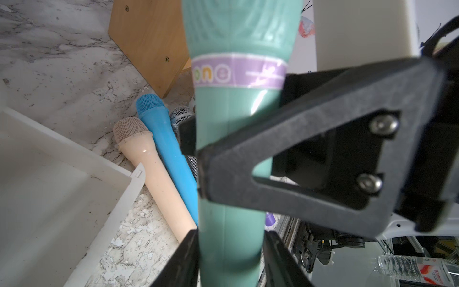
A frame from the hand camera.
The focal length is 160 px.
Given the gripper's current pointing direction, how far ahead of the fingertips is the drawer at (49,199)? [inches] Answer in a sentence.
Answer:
That'd be 3.1 in.
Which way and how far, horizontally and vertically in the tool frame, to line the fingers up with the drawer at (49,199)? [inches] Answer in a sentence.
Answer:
To center the drawer at (49,199) on the tool axis, the gripper moves 8.4 in to the left and 1.9 in down.
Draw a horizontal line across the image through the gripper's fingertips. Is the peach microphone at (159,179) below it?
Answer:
No.
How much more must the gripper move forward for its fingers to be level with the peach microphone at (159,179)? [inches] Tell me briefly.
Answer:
Looks like 4.8 in.
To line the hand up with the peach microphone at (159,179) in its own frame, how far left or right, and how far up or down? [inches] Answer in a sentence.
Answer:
Shift 4.0 in to the left and 2.1 in down.
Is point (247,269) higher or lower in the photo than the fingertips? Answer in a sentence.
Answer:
In the photo, point (247,269) appears lower than the fingertips.
